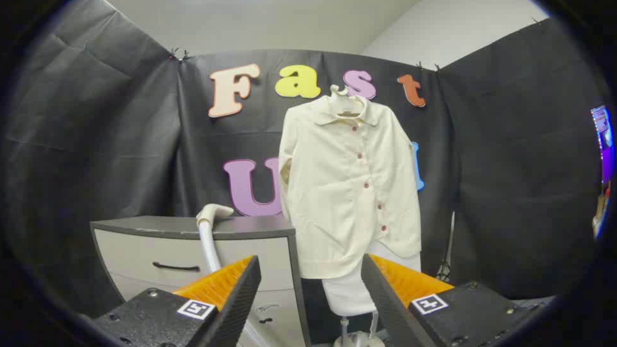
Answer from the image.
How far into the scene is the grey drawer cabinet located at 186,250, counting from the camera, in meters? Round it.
0.35
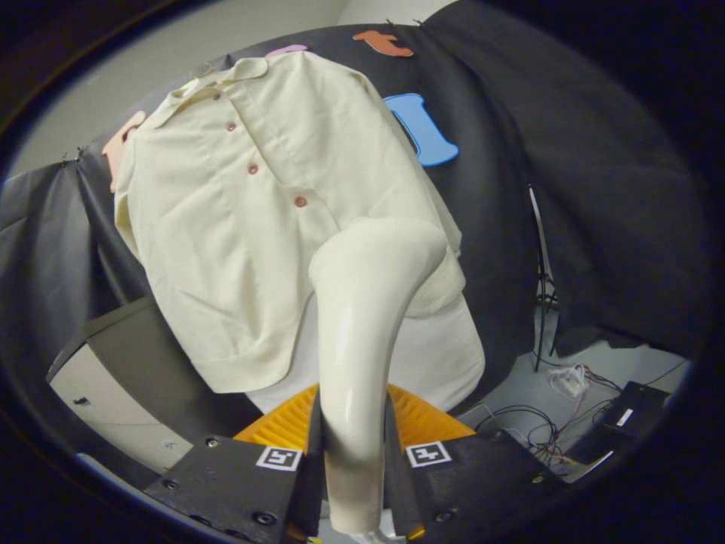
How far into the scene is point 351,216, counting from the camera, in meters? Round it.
0.29
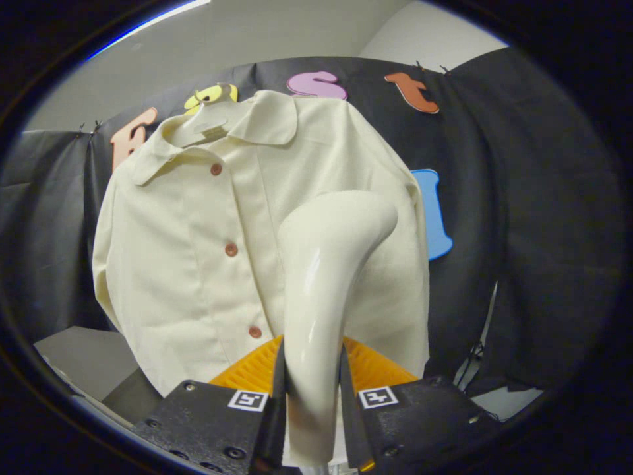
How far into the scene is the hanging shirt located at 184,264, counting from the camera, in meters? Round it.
0.20
